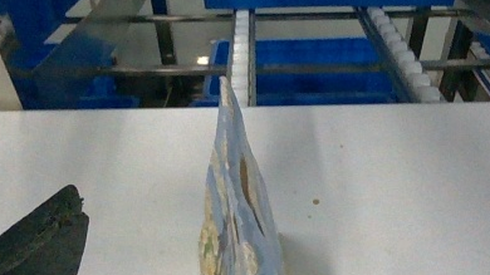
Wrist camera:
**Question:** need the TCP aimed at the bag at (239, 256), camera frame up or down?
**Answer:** In the camera picture, the vertical way to aim at the bag at (239, 256) is down.

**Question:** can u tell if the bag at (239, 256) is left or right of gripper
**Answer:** Horizontally, the bag at (239, 256) is offset from the gripper to the left.

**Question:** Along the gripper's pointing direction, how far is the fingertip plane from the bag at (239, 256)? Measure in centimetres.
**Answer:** The axial distance from the jaws to the bag at (239, 256) is 7.5 cm.

